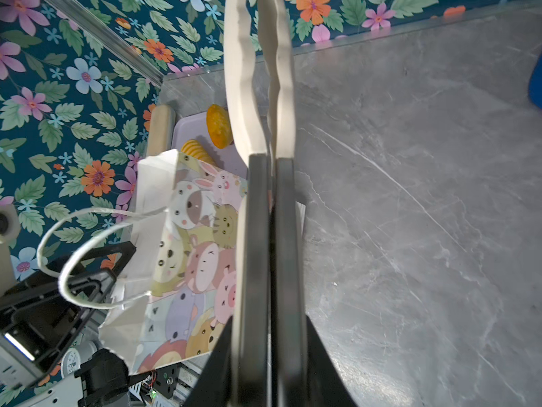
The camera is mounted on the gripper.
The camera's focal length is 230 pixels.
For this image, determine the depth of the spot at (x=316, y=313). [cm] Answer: 42.3
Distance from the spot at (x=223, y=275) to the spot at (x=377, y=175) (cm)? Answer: 31.5
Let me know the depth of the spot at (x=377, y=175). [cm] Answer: 42.0
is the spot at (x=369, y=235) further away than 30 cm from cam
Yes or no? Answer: yes
